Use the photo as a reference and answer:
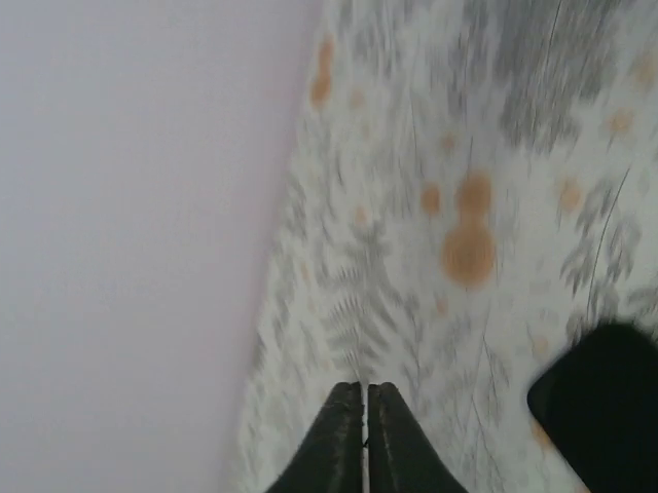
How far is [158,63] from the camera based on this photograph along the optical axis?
1.364 feet

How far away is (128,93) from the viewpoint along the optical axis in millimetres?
406

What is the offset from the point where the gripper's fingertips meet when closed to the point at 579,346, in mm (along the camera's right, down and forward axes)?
(125, 19, 132)

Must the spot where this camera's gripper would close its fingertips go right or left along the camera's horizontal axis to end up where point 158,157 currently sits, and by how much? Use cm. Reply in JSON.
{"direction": "left", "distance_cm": 16.9}

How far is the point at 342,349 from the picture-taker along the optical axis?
39.9 cm

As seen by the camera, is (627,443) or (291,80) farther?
(291,80)

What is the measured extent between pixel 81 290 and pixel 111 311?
34 millimetres

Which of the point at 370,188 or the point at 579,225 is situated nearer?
the point at 579,225

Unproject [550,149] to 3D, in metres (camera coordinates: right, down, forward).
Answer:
(0.136, -0.060, 0.264)

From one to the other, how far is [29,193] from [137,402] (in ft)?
0.75

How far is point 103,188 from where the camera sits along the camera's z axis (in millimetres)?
411

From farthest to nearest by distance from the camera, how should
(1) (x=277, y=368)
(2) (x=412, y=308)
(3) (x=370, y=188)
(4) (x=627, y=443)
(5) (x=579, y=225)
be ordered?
1. (1) (x=277, y=368)
2. (3) (x=370, y=188)
3. (2) (x=412, y=308)
4. (5) (x=579, y=225)
5. (4) (x=627, y=443)

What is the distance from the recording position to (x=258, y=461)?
1.613ft

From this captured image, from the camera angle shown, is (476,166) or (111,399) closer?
(476,166)

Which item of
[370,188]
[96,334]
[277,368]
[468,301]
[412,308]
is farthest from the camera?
[277,368]

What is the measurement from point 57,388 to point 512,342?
0.40 metres

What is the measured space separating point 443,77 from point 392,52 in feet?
0.24

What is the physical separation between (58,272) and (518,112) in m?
0.40

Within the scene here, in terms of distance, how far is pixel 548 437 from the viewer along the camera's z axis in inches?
9.68

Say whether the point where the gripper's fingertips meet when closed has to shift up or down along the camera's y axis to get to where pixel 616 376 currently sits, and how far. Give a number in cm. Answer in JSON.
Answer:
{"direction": "down", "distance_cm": 3.1}

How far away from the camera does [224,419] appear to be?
0.54 metres

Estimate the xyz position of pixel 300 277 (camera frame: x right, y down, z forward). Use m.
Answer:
(-0.029, 0.033, 0.466)

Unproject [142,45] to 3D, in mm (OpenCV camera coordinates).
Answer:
(-166, -180, 406)

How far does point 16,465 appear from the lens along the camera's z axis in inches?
16.41

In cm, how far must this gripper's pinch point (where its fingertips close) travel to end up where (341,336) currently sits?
31.1

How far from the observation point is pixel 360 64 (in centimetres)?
42.5

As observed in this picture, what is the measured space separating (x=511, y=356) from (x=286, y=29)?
0.40m
